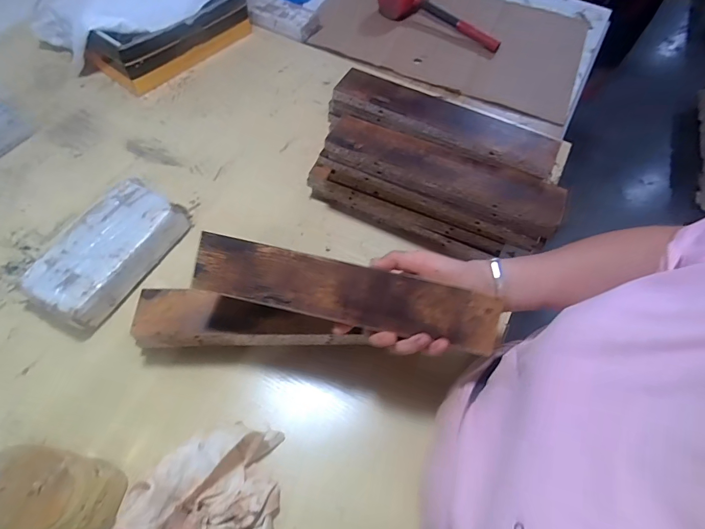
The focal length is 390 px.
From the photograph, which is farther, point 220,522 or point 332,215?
point 332,215

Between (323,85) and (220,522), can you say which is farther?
(323,85)

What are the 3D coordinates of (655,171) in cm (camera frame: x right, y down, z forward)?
(159.2, -48.7, 206.4)

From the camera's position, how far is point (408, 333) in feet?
1.276

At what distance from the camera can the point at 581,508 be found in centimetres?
21.4

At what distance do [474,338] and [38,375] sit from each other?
546 mm

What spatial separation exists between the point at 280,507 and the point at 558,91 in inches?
45.15

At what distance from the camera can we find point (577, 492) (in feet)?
0.722

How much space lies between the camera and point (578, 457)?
0.756 ft

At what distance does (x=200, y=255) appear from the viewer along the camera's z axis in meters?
0.403

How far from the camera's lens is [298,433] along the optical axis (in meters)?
0.482

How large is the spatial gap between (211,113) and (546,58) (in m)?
0.857

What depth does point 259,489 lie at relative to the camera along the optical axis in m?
0.433

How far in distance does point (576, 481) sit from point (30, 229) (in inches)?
29.99

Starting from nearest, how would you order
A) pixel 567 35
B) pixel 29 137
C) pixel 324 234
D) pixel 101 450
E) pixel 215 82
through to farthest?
1. pixel 101 450
2. pixel 324 234
3. pixel 29 137
4. pixel 215 82
5. pixel 567 35

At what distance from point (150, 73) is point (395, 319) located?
744 millimetres

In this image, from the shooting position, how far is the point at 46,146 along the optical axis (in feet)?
2.274

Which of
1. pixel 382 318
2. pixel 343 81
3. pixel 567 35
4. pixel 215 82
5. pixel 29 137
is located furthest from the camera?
pixel 567 35

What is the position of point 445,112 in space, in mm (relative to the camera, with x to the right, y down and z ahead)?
(128, -209, 541)

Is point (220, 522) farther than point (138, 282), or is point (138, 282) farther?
point (138, 282)

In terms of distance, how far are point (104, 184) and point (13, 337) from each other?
0.274m

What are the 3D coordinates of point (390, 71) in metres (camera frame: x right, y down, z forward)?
(0.084, -0.434, 0.884)

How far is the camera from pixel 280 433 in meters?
0.477
